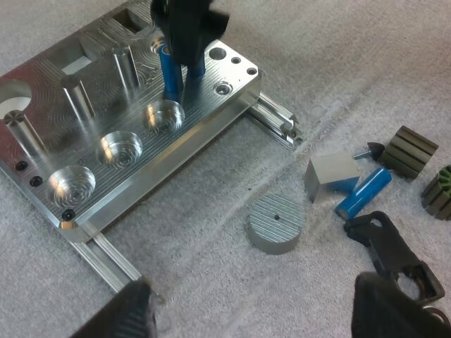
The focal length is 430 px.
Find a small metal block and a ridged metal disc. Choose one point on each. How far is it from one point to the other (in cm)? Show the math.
Small metal block: pixel (331, 172), depth ≈ 39.9 cm
Ridged metal disc: pixel (276, 225), depth ≈ 38.1 cm
Gap in the image plane ≈ 7.1 cm
Depth gap = 39.9 - 38.1 = 1.8 cm
Distance = √(gap in the image plane² + depth gap²) = √(7.1² + 1.8²) = 7.3 cm
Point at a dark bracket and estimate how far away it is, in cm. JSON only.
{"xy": [393, 258], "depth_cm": 38.2}
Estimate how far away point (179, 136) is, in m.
0.394
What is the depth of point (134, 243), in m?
0.400
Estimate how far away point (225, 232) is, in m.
0.407
